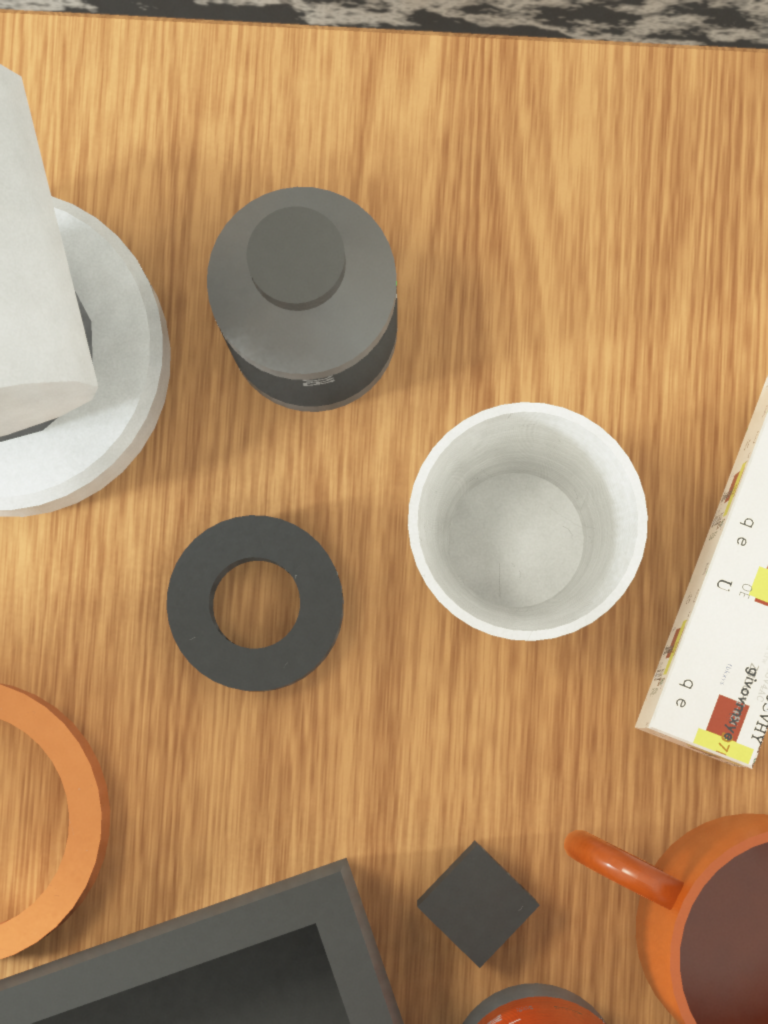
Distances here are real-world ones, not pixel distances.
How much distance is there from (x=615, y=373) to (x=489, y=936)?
20.6 cm

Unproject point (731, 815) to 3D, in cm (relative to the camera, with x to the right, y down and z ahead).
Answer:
(12.3, 10.7, 82.0)

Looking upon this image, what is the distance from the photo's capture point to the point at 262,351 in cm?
73.9

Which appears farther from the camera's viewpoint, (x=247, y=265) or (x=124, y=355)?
(x=124, y=355)

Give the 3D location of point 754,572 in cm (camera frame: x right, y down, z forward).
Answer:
(12.5, 2.0, 78.1)

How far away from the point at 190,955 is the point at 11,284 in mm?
237

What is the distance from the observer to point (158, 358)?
806 millimetres

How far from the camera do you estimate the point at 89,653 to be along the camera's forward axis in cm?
82.9

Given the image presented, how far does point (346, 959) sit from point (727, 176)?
314 millimetres

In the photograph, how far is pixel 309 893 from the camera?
0.75 m

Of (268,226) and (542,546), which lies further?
(542,546)

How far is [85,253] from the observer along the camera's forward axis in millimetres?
806

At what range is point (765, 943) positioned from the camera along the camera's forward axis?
2.669ft

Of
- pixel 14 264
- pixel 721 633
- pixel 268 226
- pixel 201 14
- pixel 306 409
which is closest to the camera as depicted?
pixel 14 264

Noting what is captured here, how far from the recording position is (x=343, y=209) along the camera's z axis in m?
0.74

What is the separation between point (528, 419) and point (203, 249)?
0.15 m

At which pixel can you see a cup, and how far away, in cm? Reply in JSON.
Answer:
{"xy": [527, 521], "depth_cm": 82.8}

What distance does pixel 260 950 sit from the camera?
81.6 centimetres
